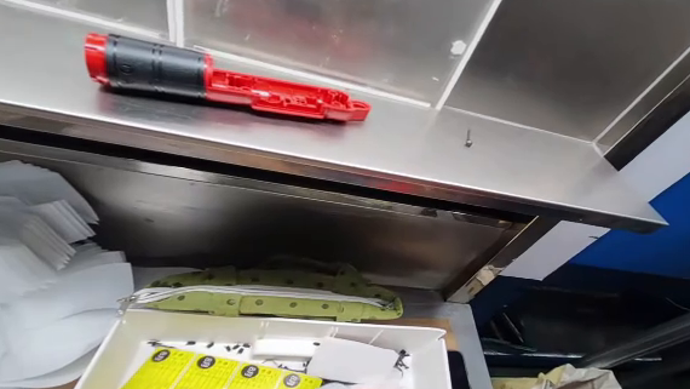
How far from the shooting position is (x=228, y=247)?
60.1cm

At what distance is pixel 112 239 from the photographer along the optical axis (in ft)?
1.91

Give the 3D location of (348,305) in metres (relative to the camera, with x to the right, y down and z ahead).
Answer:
(0.005, 0.178, 0.472)

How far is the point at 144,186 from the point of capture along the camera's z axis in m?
0.50

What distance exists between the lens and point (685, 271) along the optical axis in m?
0.71

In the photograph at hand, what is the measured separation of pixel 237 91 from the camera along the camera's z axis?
0.27 m

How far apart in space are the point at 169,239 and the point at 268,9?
41.1 centimetres

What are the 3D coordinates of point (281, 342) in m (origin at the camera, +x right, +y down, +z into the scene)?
(-0.078, 0.246, 0.497)

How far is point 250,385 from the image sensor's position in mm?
453

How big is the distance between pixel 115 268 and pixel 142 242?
0.227 feet

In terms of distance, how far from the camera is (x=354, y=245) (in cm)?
60.5

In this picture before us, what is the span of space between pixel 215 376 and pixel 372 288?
0.22m

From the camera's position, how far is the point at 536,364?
50.02 inches

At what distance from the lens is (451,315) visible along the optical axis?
626 mm

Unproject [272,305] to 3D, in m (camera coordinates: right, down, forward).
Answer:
(-0.080, 0.167, 0.456)
